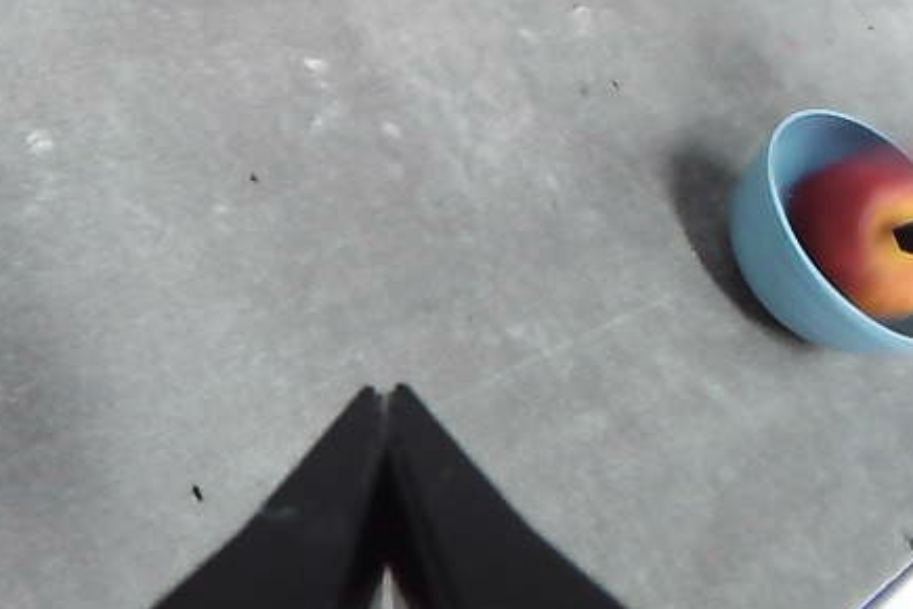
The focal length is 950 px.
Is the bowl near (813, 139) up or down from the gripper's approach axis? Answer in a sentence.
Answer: The gripper should go down.
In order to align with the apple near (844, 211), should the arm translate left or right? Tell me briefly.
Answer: Should be right.
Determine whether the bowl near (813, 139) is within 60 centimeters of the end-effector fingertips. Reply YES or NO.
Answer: YES
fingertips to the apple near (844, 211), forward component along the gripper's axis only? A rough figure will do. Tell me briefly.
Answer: 32 centimeters ahead.
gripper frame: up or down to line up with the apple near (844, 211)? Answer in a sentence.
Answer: Go down.
